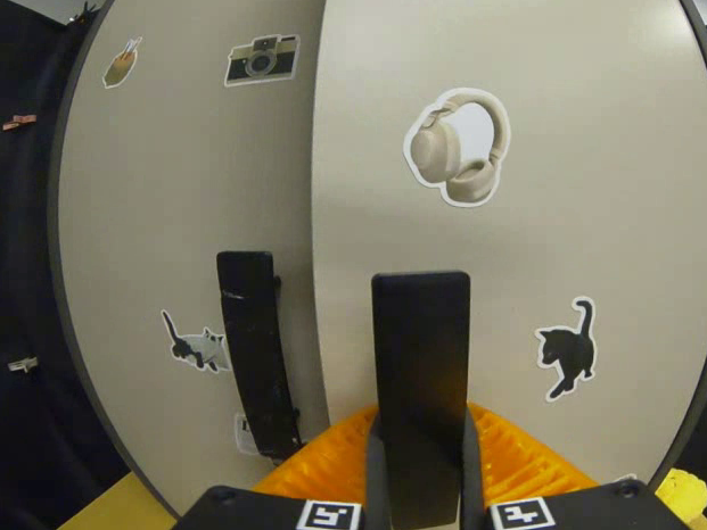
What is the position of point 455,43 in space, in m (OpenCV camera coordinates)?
(0.040, -0.116, 0.120)

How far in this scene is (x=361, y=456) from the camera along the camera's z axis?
0.345ft

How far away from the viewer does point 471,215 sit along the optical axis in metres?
0.137

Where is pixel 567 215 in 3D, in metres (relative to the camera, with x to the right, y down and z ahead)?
(0.095, -0.026, 0.132)

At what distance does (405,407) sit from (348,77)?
6.01 inches

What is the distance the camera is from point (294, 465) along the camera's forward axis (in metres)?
0.099

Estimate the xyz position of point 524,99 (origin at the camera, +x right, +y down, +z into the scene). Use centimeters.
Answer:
(7.3, -8.6, 12.3)

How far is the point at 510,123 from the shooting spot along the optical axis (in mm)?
127

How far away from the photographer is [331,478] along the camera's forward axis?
0.092 metres

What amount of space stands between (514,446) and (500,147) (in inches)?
5.41

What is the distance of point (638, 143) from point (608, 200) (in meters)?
0.044

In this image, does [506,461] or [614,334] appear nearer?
[506,461]

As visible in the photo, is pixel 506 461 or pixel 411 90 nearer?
pixel 506 461

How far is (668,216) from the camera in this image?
12.4cm

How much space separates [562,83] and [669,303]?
15.3cm

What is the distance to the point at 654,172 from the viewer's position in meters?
0.120

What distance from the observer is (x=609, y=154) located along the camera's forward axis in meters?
0.123

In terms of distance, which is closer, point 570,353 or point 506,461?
point 506,461

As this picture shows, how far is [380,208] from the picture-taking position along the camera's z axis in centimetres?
14.0

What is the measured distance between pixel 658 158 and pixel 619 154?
3.1cm
